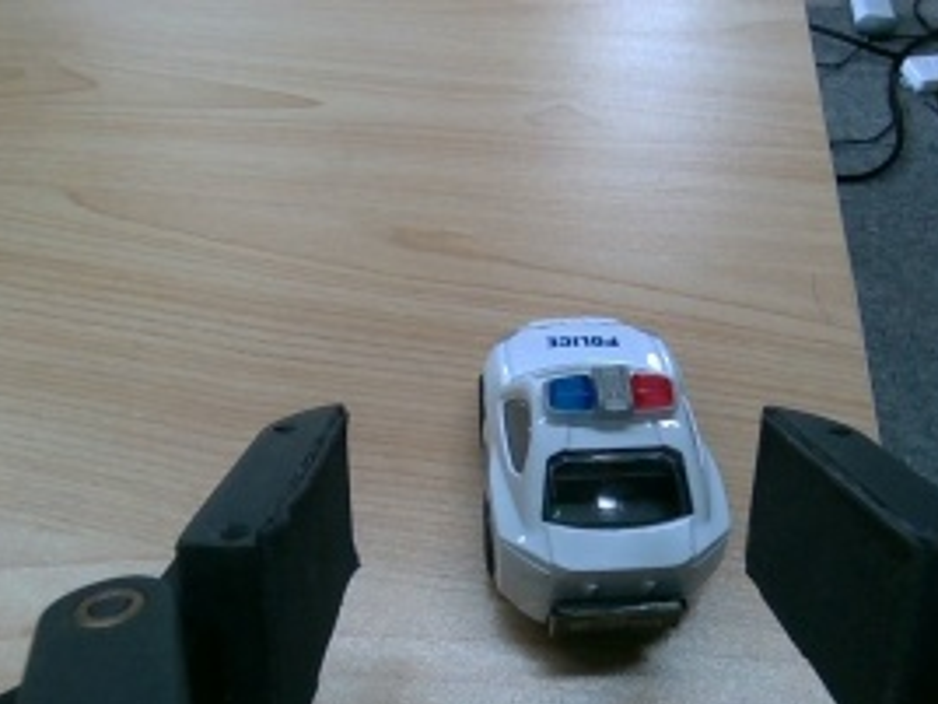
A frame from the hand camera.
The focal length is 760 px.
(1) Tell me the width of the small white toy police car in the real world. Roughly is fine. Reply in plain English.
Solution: That'd be about 0.04 m.
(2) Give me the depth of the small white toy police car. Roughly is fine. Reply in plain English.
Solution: Maybe 0.12 m.
